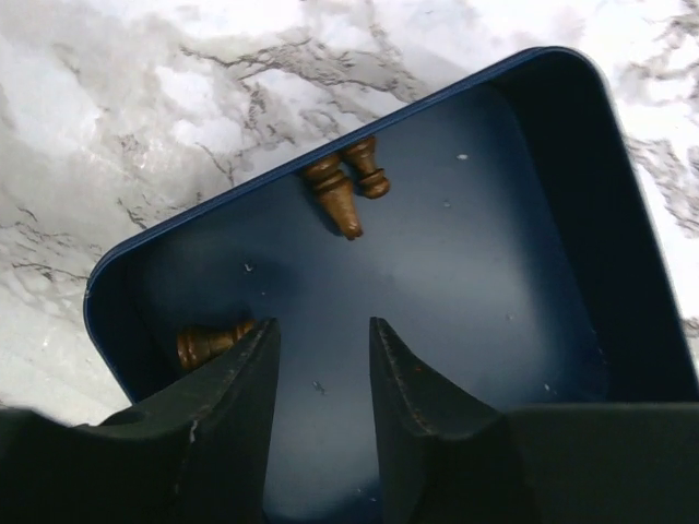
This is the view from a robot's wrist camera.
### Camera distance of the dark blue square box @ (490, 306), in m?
Around 0.225 m.

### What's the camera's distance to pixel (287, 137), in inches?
7.7 in.

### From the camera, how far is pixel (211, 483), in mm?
66 mm from the camera.

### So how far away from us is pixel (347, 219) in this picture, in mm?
It's about 190 mm away.

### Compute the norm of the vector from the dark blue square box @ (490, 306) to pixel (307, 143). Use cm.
11.3 cm

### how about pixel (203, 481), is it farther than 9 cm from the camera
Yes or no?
No

